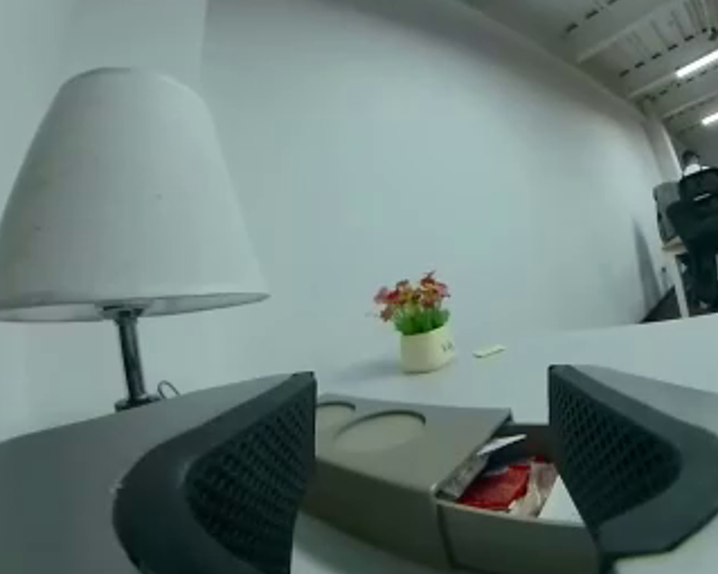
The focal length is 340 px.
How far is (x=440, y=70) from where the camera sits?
153.9 cm

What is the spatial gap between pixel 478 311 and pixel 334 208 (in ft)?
2.79

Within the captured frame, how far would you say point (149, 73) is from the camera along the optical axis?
0.662ft

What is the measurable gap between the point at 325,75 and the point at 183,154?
4.232ft

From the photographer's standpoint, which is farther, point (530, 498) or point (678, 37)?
point (678, 37)

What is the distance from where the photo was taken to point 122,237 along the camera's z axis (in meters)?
0.17

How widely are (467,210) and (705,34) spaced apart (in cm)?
387.3

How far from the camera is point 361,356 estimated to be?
1.27 m

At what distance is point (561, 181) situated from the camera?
2.03 m

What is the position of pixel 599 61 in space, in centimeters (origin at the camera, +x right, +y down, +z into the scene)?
(262.7, -238.3, 256.4)

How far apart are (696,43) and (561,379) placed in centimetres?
478.5

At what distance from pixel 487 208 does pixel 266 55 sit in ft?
4.21

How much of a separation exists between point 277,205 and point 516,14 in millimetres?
2442

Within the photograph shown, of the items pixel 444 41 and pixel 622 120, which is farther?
pixel 622 120

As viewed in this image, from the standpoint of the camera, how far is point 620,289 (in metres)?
2.39

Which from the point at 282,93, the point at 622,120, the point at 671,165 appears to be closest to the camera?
the point at 282,93

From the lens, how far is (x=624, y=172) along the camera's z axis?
2.70m

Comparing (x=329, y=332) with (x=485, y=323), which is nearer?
(x=329, y=332)

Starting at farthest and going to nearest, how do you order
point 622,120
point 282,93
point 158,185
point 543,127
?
1. point 622,120
2. point 543,127
3. point 282,93
4. point 158,185

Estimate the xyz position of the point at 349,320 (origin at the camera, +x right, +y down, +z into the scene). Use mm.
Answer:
(-33, 122, 1259)

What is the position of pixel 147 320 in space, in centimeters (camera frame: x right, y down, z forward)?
(-47.7, 9.3, 75.1)

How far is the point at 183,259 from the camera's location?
191 mm

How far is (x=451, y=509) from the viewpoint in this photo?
0.19 m
